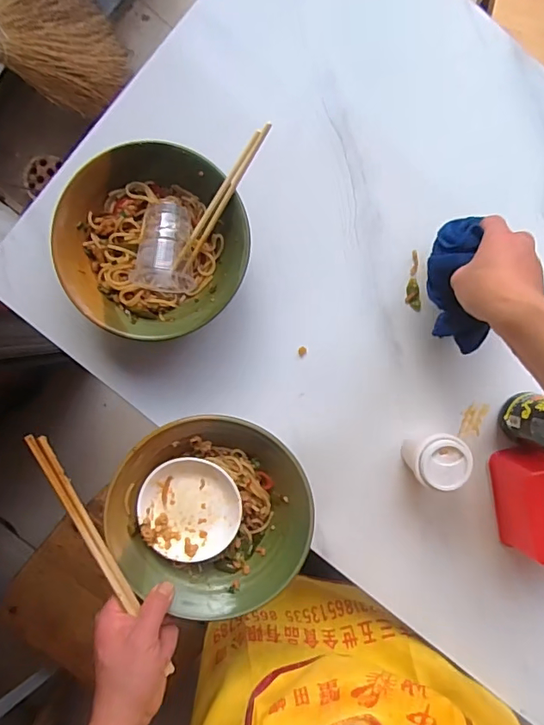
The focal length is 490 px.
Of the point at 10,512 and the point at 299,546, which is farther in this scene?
the point at 10,512

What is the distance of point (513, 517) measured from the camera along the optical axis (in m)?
0.54

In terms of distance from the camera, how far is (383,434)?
56.3cm

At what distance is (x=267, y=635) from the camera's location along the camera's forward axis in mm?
615

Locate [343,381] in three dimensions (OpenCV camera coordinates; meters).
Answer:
(0.082, 0.022, 0.560)

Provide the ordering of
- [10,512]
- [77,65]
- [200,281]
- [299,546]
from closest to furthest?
1. [299,546]
2. [200,281]
3. [77,65]
4. [10,512]

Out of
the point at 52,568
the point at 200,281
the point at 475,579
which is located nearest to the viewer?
the point at 200,281

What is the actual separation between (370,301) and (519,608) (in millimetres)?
401

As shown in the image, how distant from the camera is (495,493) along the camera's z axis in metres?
0.57

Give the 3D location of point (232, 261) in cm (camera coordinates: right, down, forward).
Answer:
(-4.0, -10.3, 49.4)

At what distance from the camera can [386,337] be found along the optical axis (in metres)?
0.56

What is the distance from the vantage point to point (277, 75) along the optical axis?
55.7 centimetres

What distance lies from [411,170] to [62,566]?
802 mm

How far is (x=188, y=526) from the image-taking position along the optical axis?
48.0 centimetres

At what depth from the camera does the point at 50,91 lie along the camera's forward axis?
37.80 inches

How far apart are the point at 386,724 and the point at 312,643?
0.448ft

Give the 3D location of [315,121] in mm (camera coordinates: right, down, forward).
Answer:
(49, -273, 550)

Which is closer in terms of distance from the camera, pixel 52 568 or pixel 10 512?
pixel 52 568

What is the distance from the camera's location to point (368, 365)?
56.1cm

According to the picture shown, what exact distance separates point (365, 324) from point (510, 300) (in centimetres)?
19.3

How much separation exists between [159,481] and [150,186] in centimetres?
30.2

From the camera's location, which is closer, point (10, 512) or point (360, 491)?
point (360, 491)

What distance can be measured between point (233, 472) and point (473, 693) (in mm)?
367
